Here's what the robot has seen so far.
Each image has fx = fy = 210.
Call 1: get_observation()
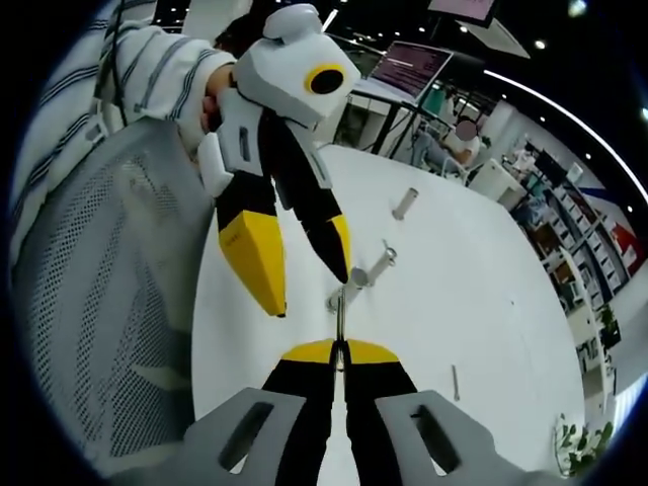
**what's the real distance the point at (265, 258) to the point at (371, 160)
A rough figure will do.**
Approx. 51 cm.

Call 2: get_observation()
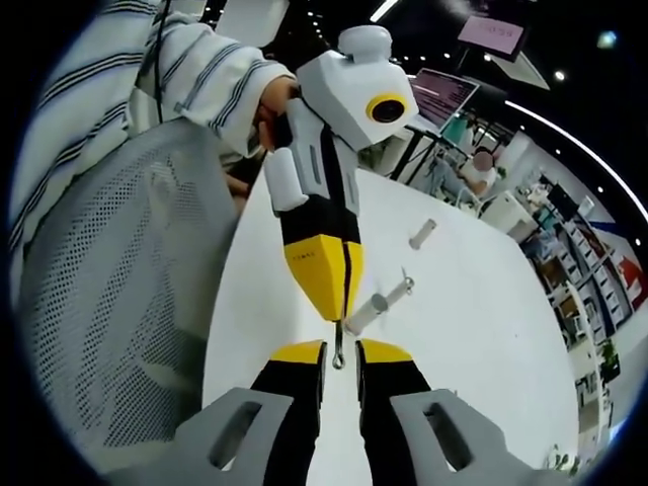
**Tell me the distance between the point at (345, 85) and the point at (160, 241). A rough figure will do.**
Approx. 21 cm.

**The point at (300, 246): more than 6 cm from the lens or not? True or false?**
True.

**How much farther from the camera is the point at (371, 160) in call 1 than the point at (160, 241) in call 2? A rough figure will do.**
37 cm.

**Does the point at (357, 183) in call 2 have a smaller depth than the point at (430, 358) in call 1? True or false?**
False.

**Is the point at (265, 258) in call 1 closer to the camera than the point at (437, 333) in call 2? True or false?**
True.

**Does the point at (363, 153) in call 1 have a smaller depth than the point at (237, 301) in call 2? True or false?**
False.

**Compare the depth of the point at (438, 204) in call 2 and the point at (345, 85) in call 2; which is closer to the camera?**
The point at (345, 85) in call 2.

